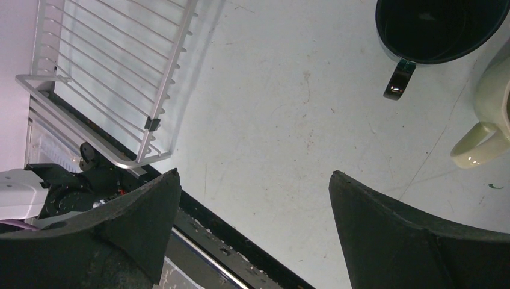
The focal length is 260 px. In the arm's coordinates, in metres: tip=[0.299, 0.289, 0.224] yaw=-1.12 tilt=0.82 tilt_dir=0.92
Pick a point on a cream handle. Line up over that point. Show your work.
Cream handle: pixel (471, 153)
Going straight down, the gripper lands at: (325, 131)
Offset right in the picture ≈ 0.135 m
Offset up in the picture ≈ -0.001 m
Picture right, in the arm's axes = (cos(yaw), sin(yaw)) = (cos(-1.12), sin(-1.12)) = (0.436, -0.900)
Picture up, in the arm's axes = (-sin(yaw), cos(yaw)) = (0.900, 0.436)
Move = offset right · picture right + offset up · picture up = 0.135 · (0.436, -0.900) + (-0.001) · (0.900, 0.436) = (0.058, -0.122) m
Goal = tip + move = (0.299, 0.289) + (0.058, -0.122) = (0.357, 0.167) m
Distance to move = √(0.058² + (-0.122)²) = 0.135 m
Lined up to begin with (within 0.02 m)? 0.135 ≥ 0.02, so no
